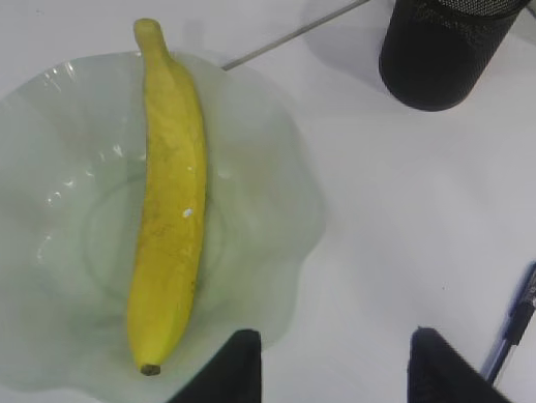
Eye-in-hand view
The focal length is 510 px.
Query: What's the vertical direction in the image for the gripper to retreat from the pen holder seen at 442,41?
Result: Down
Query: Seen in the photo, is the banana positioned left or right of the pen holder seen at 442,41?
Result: Left
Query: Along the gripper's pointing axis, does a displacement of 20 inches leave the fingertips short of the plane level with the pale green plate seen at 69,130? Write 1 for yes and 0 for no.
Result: 0
